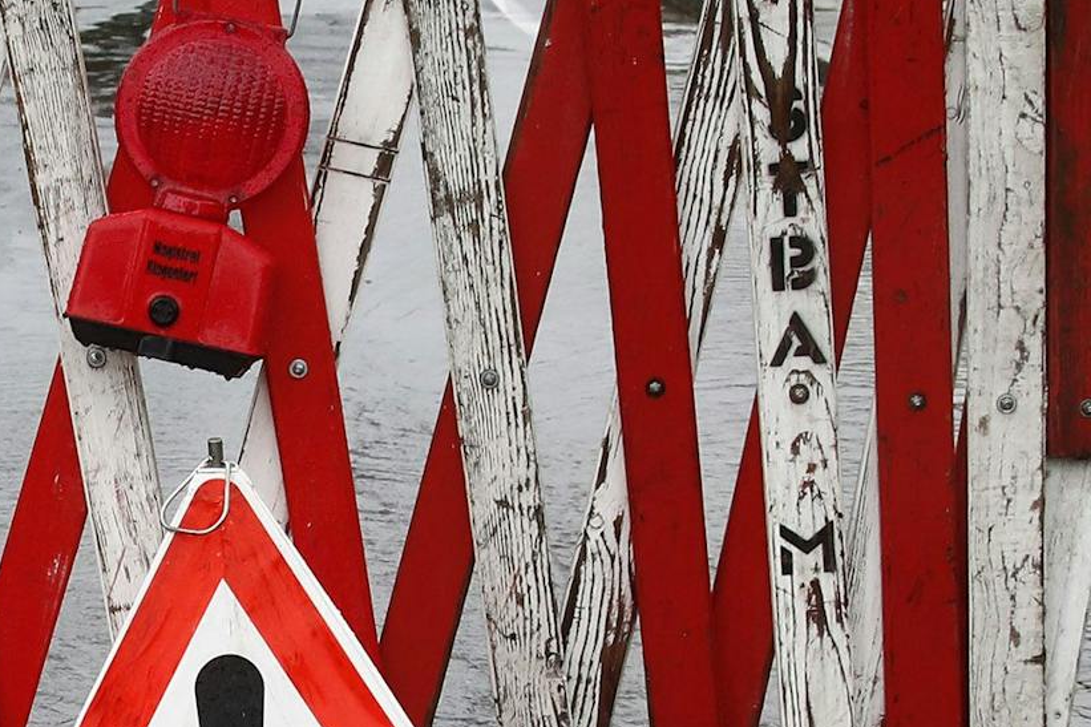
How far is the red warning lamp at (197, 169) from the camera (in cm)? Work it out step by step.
Edge pixels: (231, 22), (152, 358)
Physical size ≈ 37.6 cm
Apparent size = √((231 − 152)² + (358 − 22)²) = 345 px
Focal length ≈ 5920 px
Depth = focal length × physical size ÷ apparent size = 5920 × 37.6 ÷ 345 = 645.2 cm
